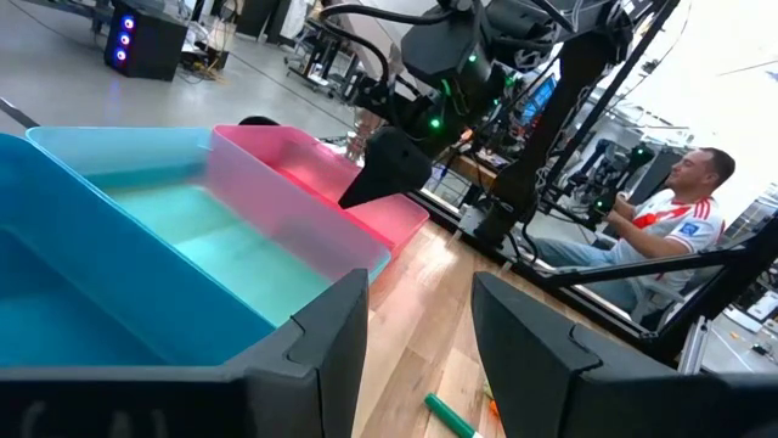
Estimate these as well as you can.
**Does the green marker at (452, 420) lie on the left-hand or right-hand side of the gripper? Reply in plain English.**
Relative to the end effector, the green marker at (452, 420) falls on the right.

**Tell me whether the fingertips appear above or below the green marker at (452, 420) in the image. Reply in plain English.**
The fingertips appear above the green marker at (452, 420) in the image.

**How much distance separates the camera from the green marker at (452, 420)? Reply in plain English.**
The green marker at (452, 420) sits 12.6 in from the camera.

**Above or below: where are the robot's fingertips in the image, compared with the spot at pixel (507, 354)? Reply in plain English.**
The robot's fingertips appear above the spot at pixel (507, 354) in the image.

